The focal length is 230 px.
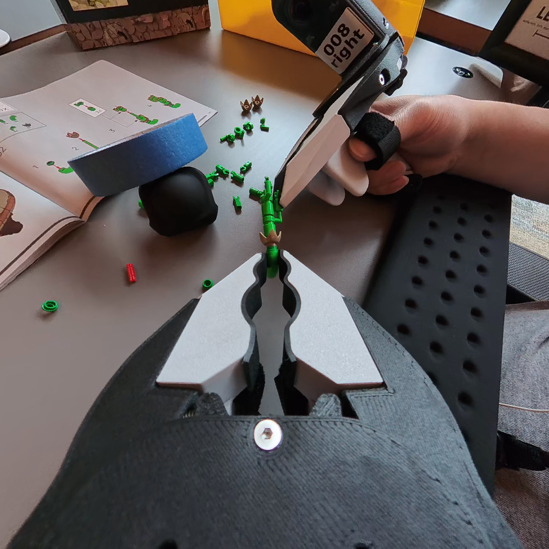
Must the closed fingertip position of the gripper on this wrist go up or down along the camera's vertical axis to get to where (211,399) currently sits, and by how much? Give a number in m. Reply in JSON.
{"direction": "down", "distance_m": 0.047}

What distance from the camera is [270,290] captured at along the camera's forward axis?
0.184m

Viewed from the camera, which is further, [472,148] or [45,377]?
[472,148]

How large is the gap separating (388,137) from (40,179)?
0.286m

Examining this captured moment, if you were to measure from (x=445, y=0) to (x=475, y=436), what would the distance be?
0.786m

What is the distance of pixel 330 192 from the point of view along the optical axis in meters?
0.197

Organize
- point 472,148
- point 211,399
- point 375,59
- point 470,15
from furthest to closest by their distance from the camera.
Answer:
point 470,15 → point 472,148 → point 375,59 → point 211,399

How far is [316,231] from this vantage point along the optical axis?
213 millimetres

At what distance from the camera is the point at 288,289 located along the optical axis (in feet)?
0.334

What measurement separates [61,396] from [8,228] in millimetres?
135

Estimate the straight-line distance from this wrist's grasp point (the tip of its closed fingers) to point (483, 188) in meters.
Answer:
0.238

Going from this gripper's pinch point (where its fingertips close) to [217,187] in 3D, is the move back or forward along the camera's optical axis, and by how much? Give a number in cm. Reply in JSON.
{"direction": "forward", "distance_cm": 7.2}

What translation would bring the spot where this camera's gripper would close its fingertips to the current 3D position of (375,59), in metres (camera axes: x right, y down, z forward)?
(0.070, -0.134, 0.007)

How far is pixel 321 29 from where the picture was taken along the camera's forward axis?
0.602ft

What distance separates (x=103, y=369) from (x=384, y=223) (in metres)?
0.257

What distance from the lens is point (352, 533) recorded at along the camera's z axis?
38 millimetres

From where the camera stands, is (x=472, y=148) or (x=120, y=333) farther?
(x=472, y=148)

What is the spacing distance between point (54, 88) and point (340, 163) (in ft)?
1.114

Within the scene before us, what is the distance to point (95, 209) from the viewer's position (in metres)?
0.199

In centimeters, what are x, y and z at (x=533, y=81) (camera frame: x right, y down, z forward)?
(41.2, -30.7, 36.6)

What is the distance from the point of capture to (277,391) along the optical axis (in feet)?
0.502

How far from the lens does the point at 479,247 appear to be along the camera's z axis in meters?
0.199

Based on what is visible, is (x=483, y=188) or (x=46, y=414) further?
(x=483, y=188)

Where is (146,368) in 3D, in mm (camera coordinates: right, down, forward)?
(-38, 28, 68)

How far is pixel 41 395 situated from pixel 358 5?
338mm

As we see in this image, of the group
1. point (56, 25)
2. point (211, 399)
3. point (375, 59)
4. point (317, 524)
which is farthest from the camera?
point (56, 25)

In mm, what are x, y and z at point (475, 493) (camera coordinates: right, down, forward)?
(39, 43, 45)
